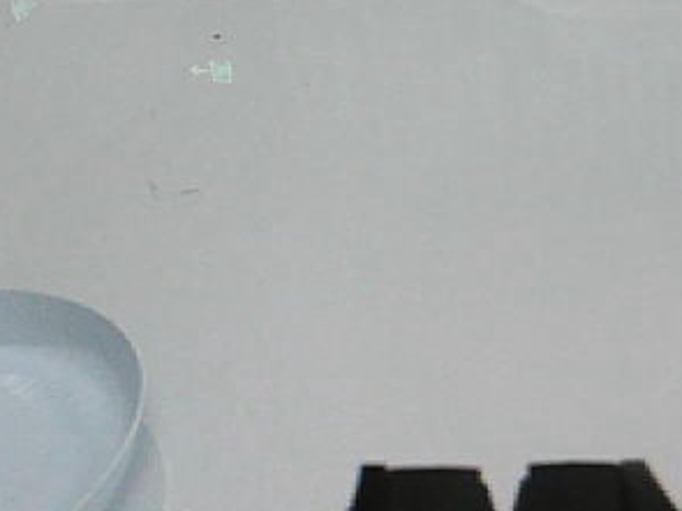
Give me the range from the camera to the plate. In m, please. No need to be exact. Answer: 0.42
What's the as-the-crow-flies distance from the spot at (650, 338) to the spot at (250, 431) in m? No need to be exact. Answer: 0.15
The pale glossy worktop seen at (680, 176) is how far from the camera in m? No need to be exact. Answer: 0.52
